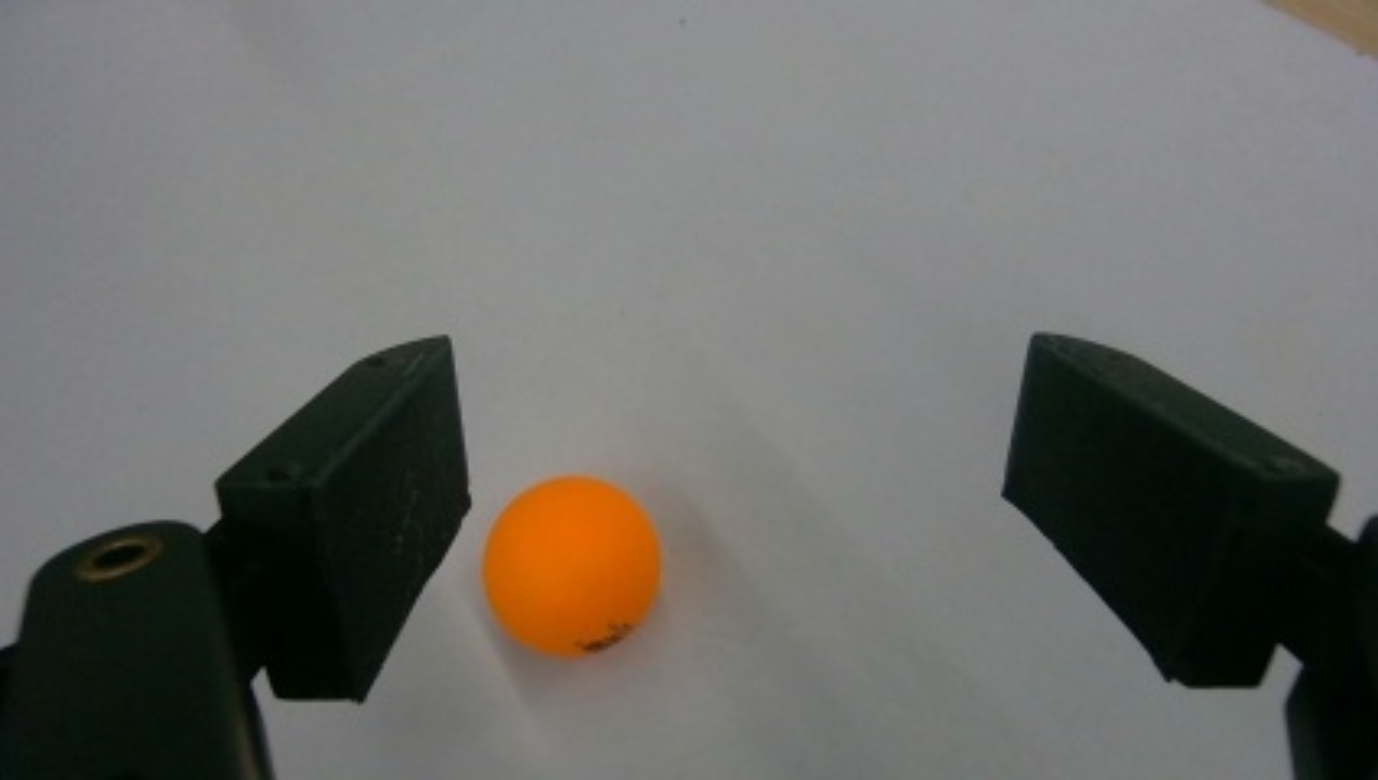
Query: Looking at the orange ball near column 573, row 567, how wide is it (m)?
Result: 0.039
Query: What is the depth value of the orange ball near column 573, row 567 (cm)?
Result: 15.0
